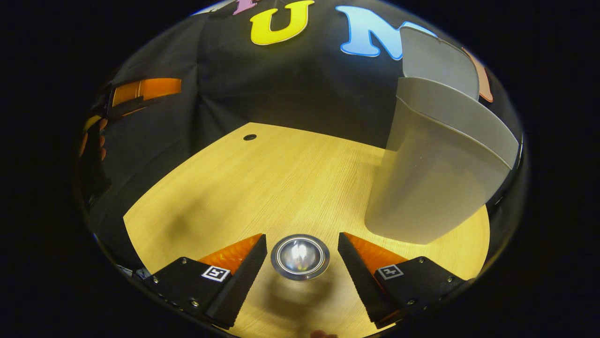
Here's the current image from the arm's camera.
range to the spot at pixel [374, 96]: 356 millimeters
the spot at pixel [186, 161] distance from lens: 430 millimeters
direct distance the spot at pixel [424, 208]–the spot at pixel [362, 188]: 183 millimeters
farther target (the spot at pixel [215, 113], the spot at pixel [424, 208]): The spot at pixel [215, 113]
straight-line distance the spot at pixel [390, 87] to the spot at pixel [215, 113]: 763 millimeters
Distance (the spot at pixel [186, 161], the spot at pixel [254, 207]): 375 millimeters
